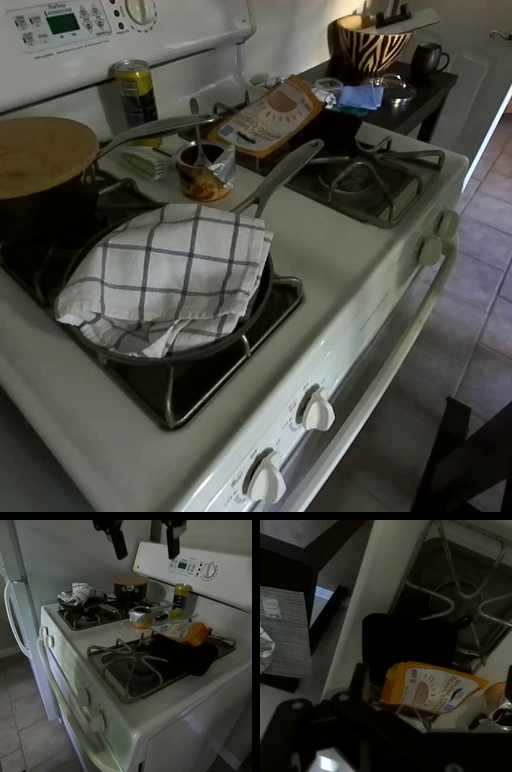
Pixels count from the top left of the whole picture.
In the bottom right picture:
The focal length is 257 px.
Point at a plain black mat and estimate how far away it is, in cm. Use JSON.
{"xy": [408, 640], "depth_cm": 45.3}
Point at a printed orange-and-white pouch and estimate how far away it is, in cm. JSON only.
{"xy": [430, 688], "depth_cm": 51.1}
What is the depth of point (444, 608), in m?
0.431
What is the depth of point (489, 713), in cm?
53.6
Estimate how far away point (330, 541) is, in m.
0.795
